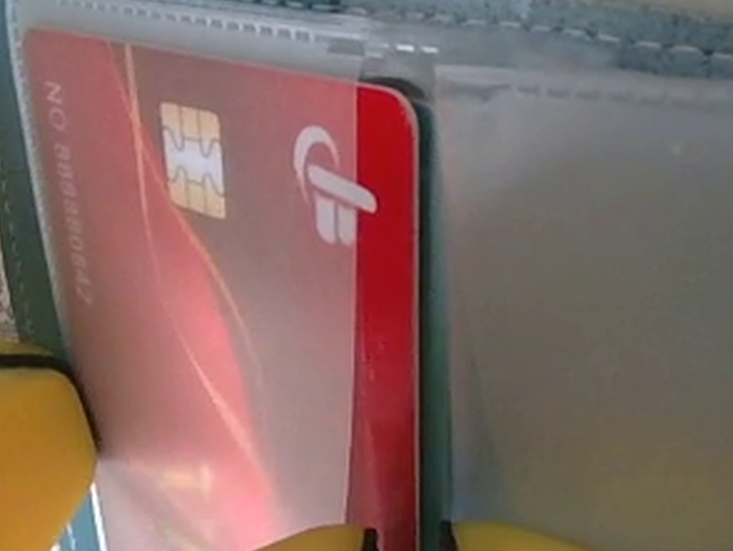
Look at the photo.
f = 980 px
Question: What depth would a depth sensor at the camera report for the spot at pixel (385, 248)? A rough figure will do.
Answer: Estimated at 3 in.

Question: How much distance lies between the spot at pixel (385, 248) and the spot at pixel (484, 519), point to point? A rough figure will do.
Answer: The distance is about 1 in.

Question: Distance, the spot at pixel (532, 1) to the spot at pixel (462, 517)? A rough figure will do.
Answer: 2 in

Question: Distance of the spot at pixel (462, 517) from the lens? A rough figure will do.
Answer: Depth: 4 in.

